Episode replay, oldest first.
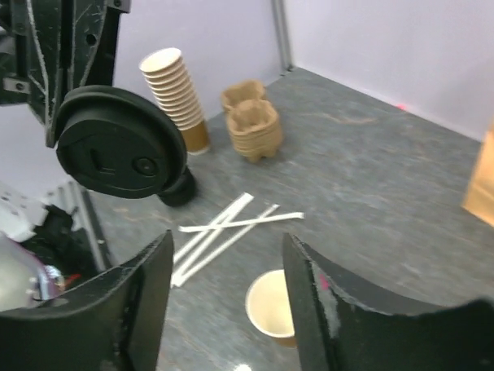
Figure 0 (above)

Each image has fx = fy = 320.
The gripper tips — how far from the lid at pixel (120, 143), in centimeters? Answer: Something like 10.0 cm.
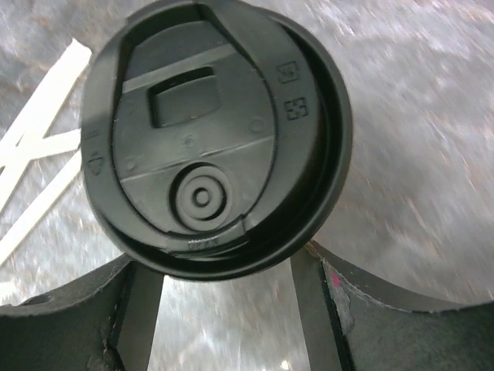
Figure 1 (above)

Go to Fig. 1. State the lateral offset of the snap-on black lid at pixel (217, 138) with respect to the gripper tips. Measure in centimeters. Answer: 0.2 cm left, approximately.
